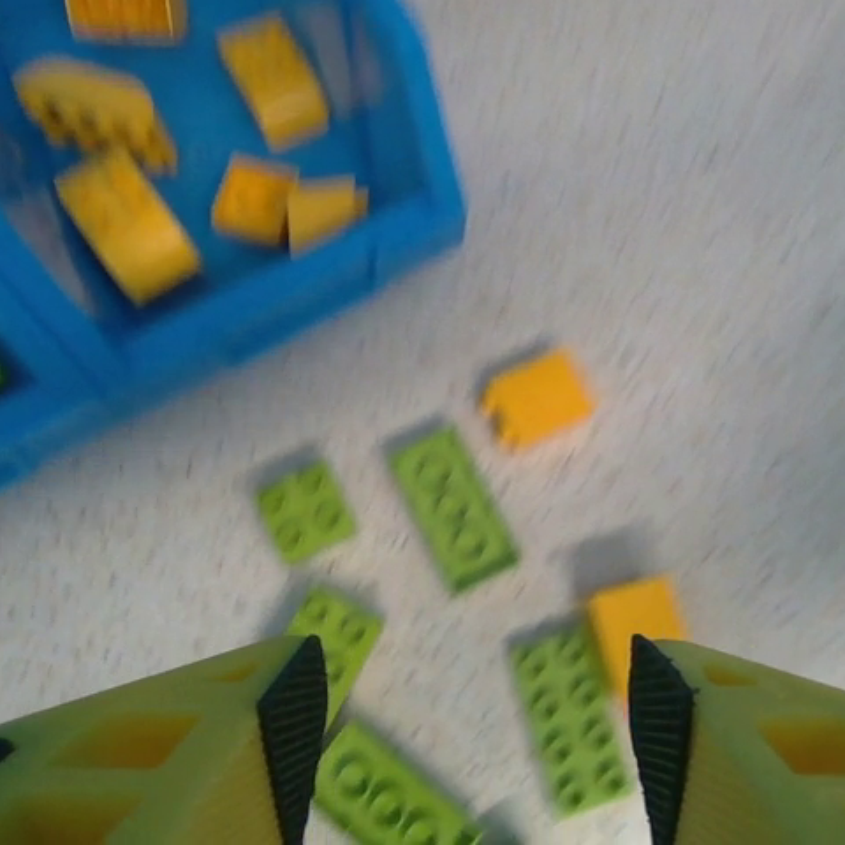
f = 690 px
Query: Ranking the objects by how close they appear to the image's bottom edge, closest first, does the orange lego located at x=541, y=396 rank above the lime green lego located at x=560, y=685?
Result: no
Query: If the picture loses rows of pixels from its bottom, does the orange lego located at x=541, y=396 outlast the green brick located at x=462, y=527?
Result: yes
